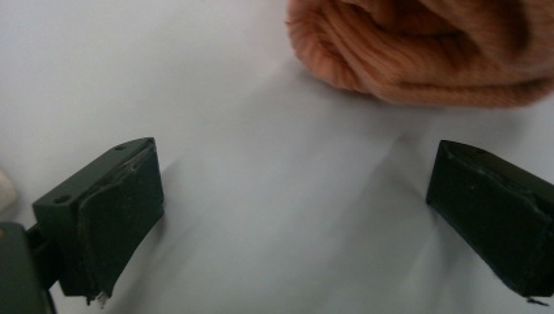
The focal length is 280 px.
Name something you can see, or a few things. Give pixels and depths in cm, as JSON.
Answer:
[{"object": "glove", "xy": [417, 52], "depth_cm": 9.1}]

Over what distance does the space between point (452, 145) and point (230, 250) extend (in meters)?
0.07

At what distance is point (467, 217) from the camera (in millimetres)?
72

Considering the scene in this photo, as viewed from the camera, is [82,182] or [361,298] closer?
[82,182]

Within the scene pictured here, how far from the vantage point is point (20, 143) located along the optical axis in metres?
0.10

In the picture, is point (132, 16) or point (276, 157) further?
point (132, 16)

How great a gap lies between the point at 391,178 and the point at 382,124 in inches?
0.87

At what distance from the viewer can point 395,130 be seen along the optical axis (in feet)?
0.36

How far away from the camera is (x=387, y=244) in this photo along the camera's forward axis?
9.4 centimetres

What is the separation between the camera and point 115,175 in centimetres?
6.7

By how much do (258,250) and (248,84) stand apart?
0.07 meters

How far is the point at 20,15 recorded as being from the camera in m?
0.13

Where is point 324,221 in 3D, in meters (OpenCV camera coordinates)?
(0.016, 0.022, 0.096)

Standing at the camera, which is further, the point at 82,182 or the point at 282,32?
the point at 282,32

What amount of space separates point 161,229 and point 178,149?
0.03 metres

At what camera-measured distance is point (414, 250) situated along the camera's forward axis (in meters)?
0.09

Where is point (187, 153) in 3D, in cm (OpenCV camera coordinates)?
(-3.3, -0.1, 10.4)

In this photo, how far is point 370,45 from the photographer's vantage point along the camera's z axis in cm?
9.5
